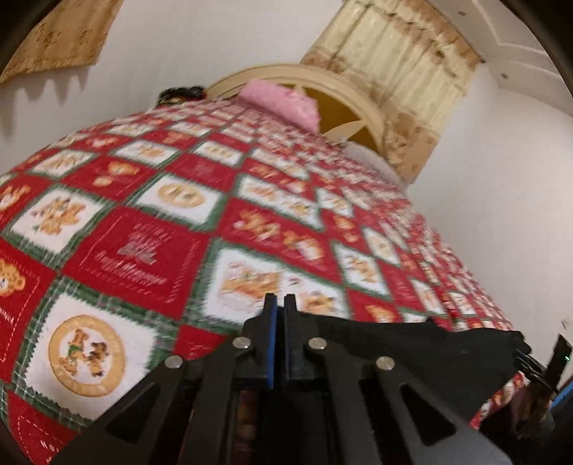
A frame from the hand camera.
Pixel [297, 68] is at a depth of 129 centimeters.
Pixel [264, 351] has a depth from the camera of 7 centimeters.
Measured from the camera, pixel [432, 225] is 202 centimeters away.
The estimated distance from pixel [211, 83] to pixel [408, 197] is 217 centimeters.
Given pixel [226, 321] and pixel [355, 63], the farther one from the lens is pixel [355, 63].
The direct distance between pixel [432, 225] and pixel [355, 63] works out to 184 centimeters.
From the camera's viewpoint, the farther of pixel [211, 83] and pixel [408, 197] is pixel [408, 197].
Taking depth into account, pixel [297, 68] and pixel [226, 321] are 184 centimeters apart.
